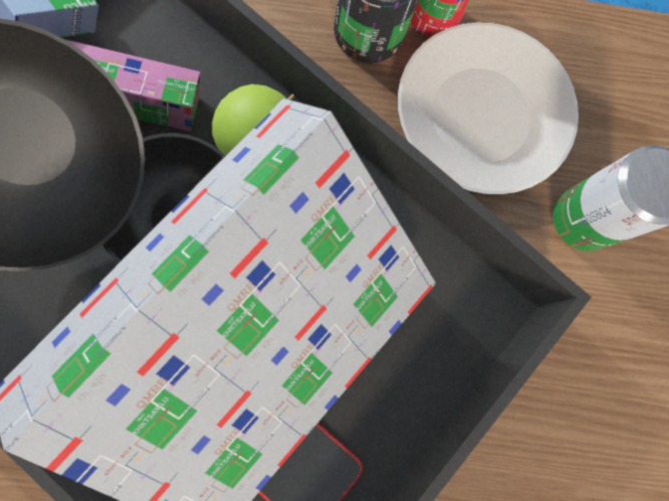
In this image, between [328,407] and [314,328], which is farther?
[328,407]

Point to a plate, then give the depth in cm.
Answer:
[489, 107], 58.6 cm

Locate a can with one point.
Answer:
(626,199)

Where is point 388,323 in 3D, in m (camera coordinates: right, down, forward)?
(0.046, 0.063, 0.486)

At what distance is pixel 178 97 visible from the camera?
510 millimetres

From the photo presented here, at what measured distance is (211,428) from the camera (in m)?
0.406

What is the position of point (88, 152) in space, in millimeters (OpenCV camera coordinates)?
(-210, -84, 478)

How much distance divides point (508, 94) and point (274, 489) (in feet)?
1.469

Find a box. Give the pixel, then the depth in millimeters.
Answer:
[222,325], 379 millimeters

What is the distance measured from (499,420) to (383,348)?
12.7 centimetres

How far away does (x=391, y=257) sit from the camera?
459 mm

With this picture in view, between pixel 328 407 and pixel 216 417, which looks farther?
pixel 328 407

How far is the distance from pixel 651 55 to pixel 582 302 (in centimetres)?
31.8

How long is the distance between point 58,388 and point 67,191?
0.710 ft

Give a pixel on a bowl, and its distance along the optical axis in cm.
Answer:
(3,144), 45.8 cm

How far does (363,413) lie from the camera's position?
1.703 ft

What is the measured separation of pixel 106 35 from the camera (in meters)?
0.566

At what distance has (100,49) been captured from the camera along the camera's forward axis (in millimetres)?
509

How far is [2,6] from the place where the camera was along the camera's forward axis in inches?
18.61

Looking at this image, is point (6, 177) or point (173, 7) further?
point (173, 7)

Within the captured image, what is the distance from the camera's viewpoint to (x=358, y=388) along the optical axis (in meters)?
0.523
